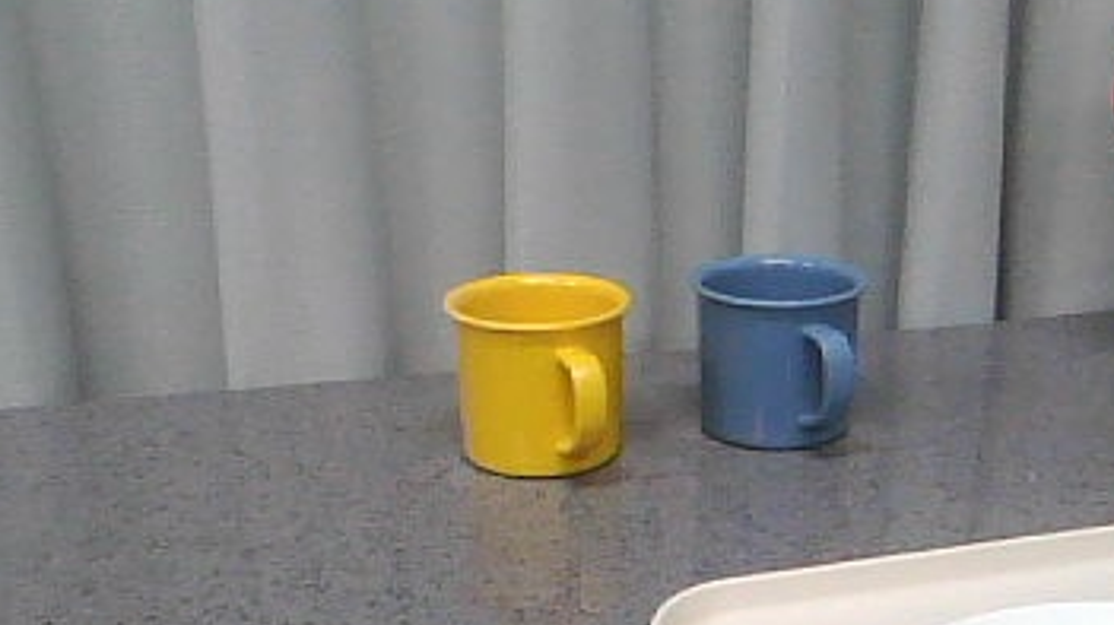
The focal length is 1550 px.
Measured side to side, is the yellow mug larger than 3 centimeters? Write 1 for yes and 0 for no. 1
